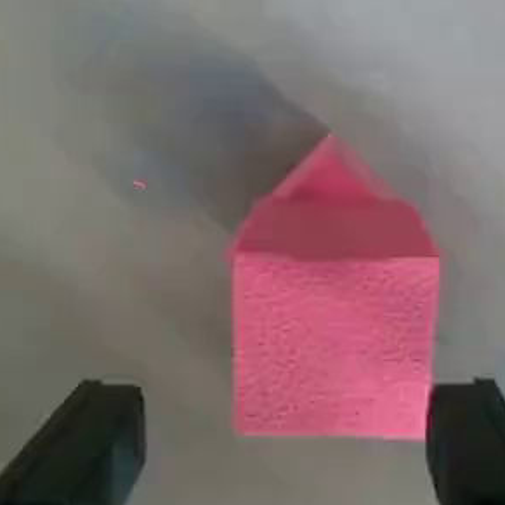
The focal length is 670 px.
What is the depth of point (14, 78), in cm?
29.9
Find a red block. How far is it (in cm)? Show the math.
Position in the image: (334, 257)
Endpoints: (234, 284), (437, 290)
Span in the image = √((437 − 234)² + (290 − 284)²) = 203 px
True span ≈ 5.8 cm
Depth = focal length × true span ÷ span in the image = 670 × 5.8 ÷ 203 = 19.1 cm
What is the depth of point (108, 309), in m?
0.323
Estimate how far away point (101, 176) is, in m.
0.309
